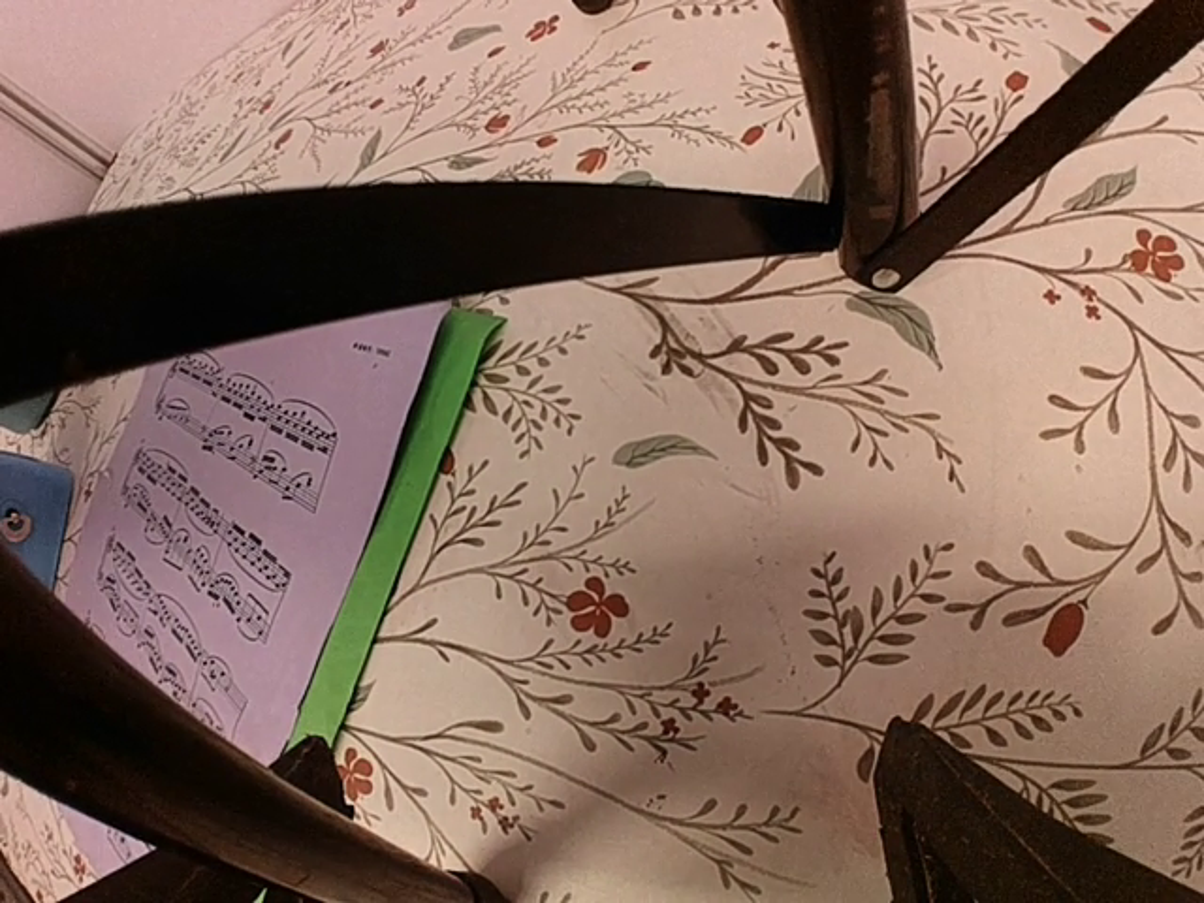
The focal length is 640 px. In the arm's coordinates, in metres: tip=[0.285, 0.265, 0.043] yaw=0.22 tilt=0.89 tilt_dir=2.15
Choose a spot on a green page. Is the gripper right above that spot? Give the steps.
Green page: at (465, 330)
Where the gripper would land: (682, 753)
Error right in the picture ≈ -0.058 m
Error up in the picture ≈ 0.113 m
Picture right, in the arm's axes = (cos(yaw), sin(yaw)) = (cos(0.22), sin(0.22)) = (0.976, 0.218)
Picture up, in the arm's axes = (-sin(yaw), cos(yaw)) = (-0.218, 0.976)
Move = error right × picture right + error up × picture up = -0.058 × (0.976, 0.218) + 0.113 × (-0.218, 0.976) = (-0.081, 0.098) m
Goal = tip + move = (0.285, 0.265) + (-0.081, 0.098) = (0.204, 0.363) m
Length of the move = √((-0.081)² + 0.098²) = 0.127 m
Lined up (within 0.02 m)? 0.127 ≥ 0.02, so no
